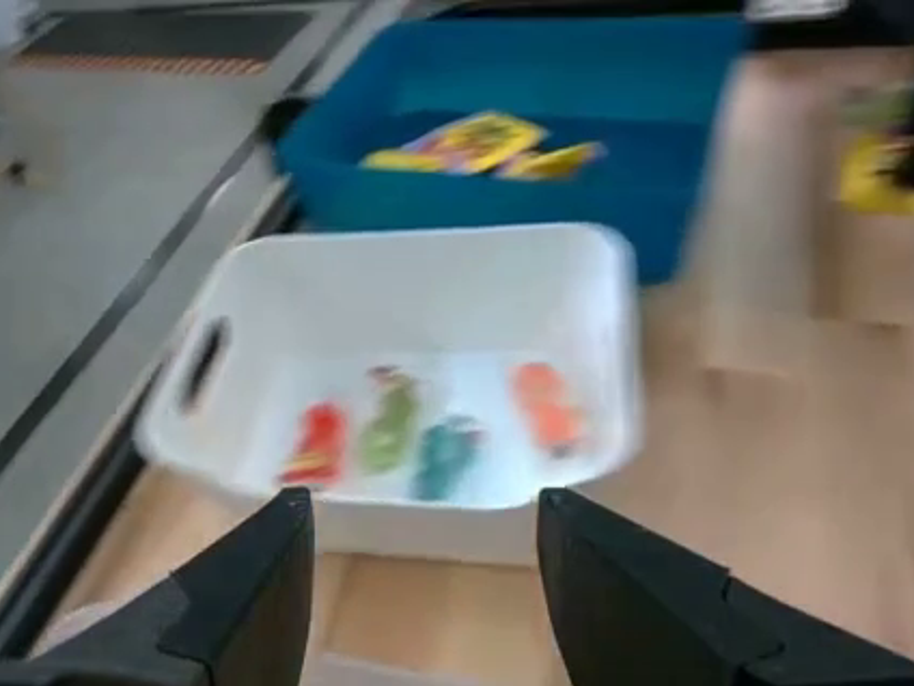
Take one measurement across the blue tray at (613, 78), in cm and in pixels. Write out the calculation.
Actual size ≈ 25.8 cm
Edges: (330, 90), (708, 151)
Size in the image = sqrt((708 - 330)^2 + (151 - 90)^2) = 383 px
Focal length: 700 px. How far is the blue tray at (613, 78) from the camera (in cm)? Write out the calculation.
Distance from the camera = focal length * actual size / size in the image = 700 * 25.8 / 383 = 47.2 cm
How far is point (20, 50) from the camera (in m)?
3.408
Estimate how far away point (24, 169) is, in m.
2.595
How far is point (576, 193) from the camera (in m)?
0.362
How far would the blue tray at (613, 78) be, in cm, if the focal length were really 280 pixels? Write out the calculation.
Distance from the camera = focal length * actual size / size in the image = 280 * 25.8 / 383 = 18.9 cm
